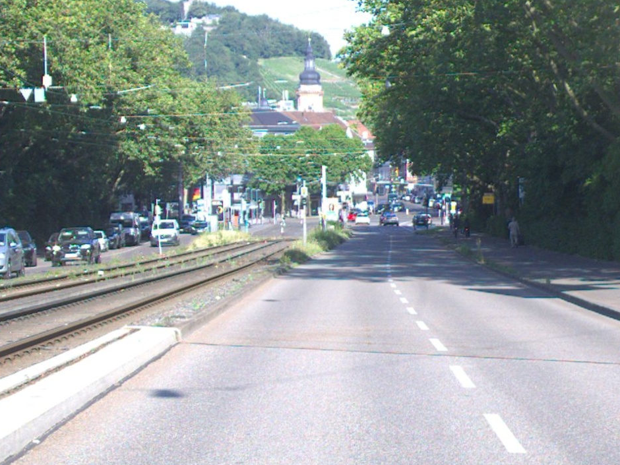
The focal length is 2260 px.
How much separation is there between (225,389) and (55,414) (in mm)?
4750

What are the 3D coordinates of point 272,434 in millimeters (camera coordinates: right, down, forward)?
(-277, 1484, 16748)

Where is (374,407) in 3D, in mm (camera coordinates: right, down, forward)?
(548, 1470, 19157)

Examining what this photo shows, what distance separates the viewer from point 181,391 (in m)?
20.8

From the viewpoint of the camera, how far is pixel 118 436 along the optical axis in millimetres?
16405

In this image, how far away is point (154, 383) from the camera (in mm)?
21856

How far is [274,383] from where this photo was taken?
21.8m

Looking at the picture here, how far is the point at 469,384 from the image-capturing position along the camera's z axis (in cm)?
2160

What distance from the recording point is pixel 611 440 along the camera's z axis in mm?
16107

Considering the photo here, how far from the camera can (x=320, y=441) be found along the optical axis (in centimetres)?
1623

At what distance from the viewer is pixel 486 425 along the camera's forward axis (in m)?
17.4

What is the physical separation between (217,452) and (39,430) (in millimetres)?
1211

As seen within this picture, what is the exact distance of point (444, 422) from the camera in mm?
17687

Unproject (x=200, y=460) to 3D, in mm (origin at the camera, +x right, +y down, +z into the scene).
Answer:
(-719, 1484, 14845)
